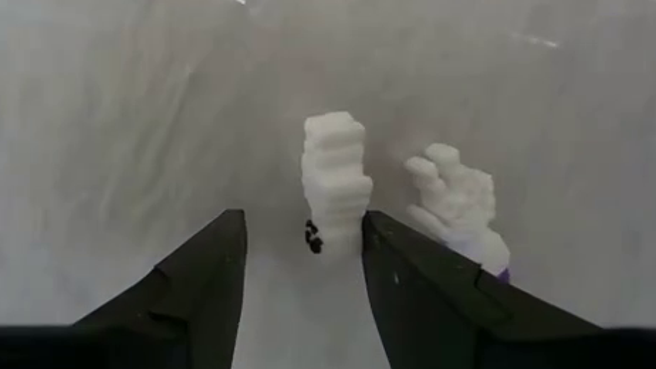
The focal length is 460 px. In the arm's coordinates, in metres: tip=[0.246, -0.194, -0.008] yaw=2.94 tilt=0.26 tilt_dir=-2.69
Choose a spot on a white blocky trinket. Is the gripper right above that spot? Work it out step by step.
White blocky trinket: at (335, 179)
Where the gripper would land: (303, 230)
Gap right in the image ≈ 0.003 m
Gap up in the image ≈ 0.016 m
Image right, in the arm's axes = (cos(yaw), sin(yaw)) = (cos(2.94), sin(2.94)) = (-0.980, 0.200)
Image up, in the arm's axes = (-sin(yaw), cos(yaw)) = (-0.200, -0.980)
Move = gap right × image right + gap up × image up = 0.003 × (-0.980, 0.200) + 0.016 × (-0.200, -0.980) = (-0.006, -0.015) m
New position = tip + move = (0.246, -0.194) + (-0.006, -0.015) = (0.240, -0.209) m
Distance to move = √((-0.006)² + (-0.015)²) = 0.016 m
Lined up (within 0.02 m)? 0.016 < 0.02, so yes
